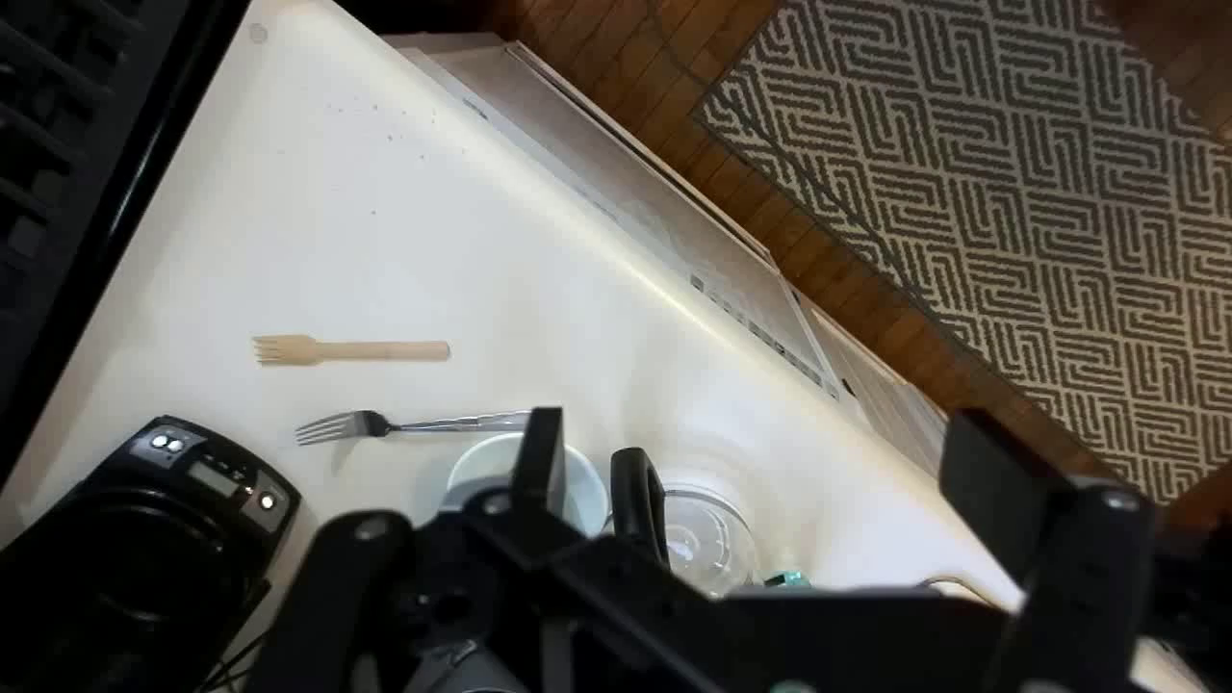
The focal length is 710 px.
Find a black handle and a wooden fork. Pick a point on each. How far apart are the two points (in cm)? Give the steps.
Black handle: pixel (635, 477), depth ≈ 52.9 cm
Wooden fork: pixel (284, 349), depth ≈ 58.0 cm
Offset across the image ≈ 30.3 cm
Depth offset = 58.0 − 52.9 = 5.1 cm
Total distance = √(offset across the image² + depth offset²) = √(30.3² + 5.1²) = 30.7 cm
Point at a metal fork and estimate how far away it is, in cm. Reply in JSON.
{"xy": [352, 424], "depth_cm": 60.6}
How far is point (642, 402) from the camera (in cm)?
59.1
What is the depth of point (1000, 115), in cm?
131.5
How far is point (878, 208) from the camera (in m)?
1.40
